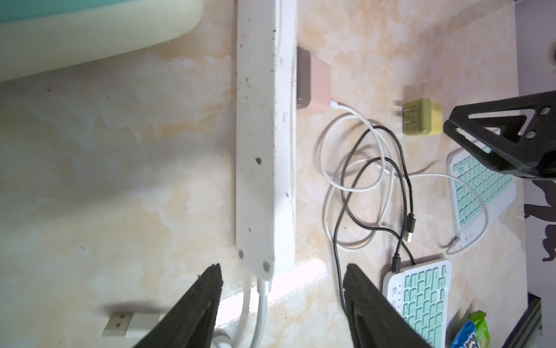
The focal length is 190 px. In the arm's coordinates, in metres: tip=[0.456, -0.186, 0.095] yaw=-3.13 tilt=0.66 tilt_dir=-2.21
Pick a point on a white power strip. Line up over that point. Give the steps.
White power strip: pixel (267, 19)
Where the gripper would land: (251, 245)
Gap right in the image ≈ 0.006 m
Gap up in the image ≈ 0.145 m
Image right, in the arm's axes = (cos(yaw), sin(yaw)) = (cos(-3.13), sin(-3.13)) = (-1.000, -0.012)
Image up, in the arm's axes = (-sin(yaw), cos(yaw)) = (0.012, -1.000)
Move = gap right * image right + gap up * image up = 0.006 * (-1.000, -0.012) + 0.145 * (0.012, -1.000) = (-0.004, -0.145) m
Goal = tip + move = (0.456, -0.186) + (-0.004, -0.145) = (0.452, -0.331) m
Distance to move = sqrt((-0.004)^2 + (-0.145)^2) = 0.145 m
Lined up before the move (within 0.02 m)? 0.145 >= 0.02, so no
